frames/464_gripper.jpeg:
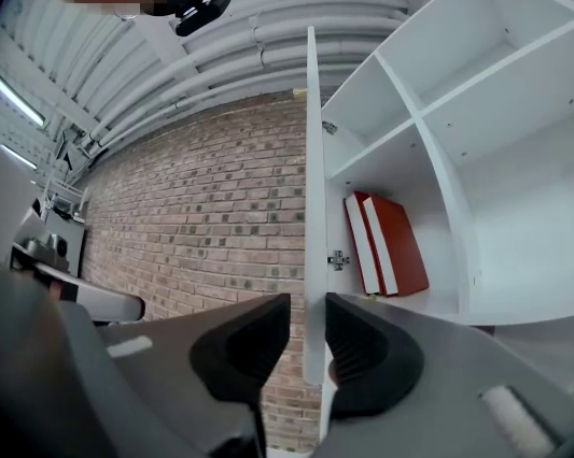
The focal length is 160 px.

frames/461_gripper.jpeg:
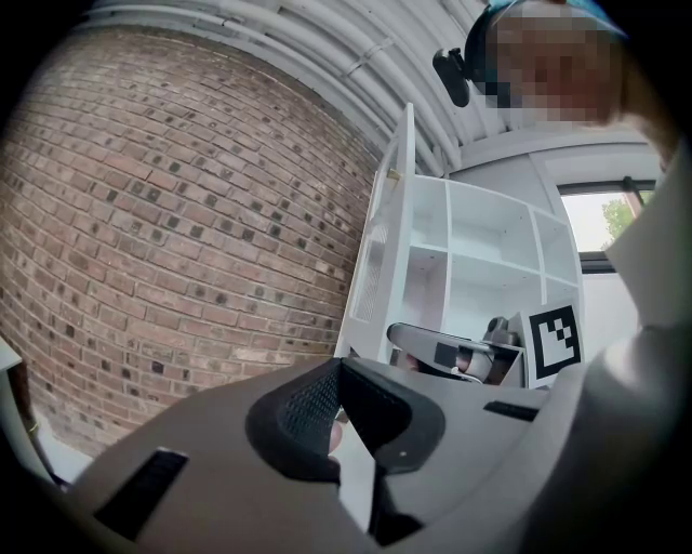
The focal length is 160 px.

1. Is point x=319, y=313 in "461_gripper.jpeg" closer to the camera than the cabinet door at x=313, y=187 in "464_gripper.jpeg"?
Nope.
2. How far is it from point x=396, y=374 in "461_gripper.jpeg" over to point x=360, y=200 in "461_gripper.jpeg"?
95.1 centimetres.
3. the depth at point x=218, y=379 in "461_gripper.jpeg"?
42.9 centimetres.
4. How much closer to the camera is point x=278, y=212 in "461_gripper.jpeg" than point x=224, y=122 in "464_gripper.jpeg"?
40.5 centimetres.
